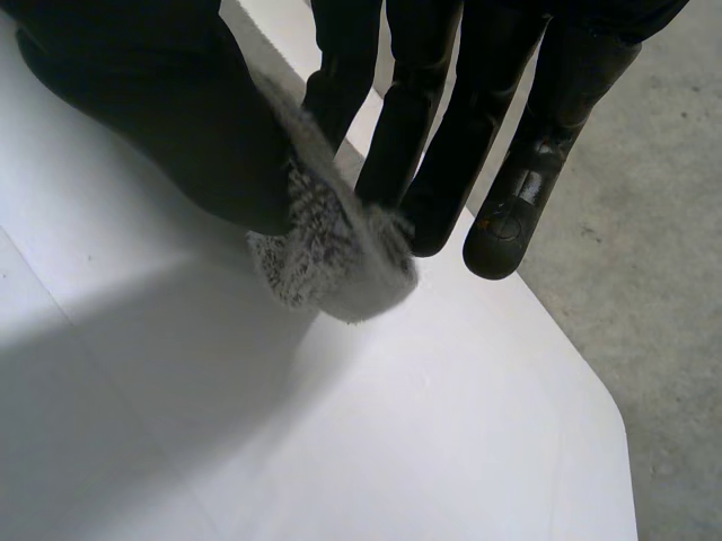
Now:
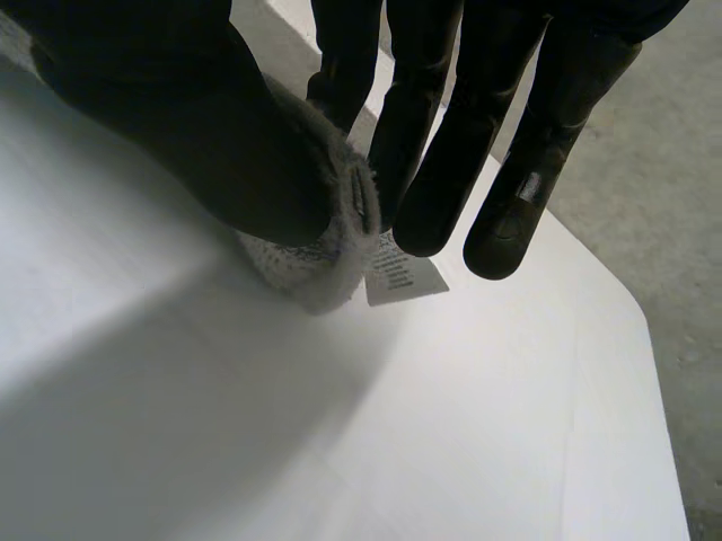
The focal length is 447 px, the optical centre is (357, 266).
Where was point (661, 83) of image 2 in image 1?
[664, 205]
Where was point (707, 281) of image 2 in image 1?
[688, 397]
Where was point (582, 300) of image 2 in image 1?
[567, 410]
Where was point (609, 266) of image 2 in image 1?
[594, 367]
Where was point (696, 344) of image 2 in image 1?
[670, 457]
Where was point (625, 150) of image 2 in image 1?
[622, 260]
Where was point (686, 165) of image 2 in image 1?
[679, 284]
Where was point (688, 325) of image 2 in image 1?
[664, 437]
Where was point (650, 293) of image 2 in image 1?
[630, 400]
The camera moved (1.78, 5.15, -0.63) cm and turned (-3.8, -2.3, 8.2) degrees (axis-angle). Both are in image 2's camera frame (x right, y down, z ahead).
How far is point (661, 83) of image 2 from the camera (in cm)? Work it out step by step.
In image 1: (664, 205)
Lens distortion: small
Without the rotation = (664, 205) rotated by (3.8, 2.3, -8.2) degrees = (681, 126)
Parallax in y = 126 − 83 = 43 px
Pixels from centre = 126 − 266 = -140 px
Depth = (focal length × move down − pixels from centre × move ahead) / parallax = (447 × 5.15 − (-140) × (-0.63)) / 43 = (2302.05 − 88.2) / 43 = 2213.85 / 43 = 51.5 cm
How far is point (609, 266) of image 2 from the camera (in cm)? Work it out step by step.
In image 1: (594, 367)
Lens distortion: small
Without the rotation = (594, 367) rotated by (3.8, 2.3, -8.2) degrees = (625, 302)
Parallax in y = 302 − 266 = 36 px
Pixels from centre = 302 − 266 = 36 px
Depth = (focal length × move down − pixels from centre × move ahead) / parallax = (447 × 5.15 − 36 × (-0.63)) / 36 = (2302.05 − (-22.68)) / 36 = 2324.73 / 36 = 64.6 cm
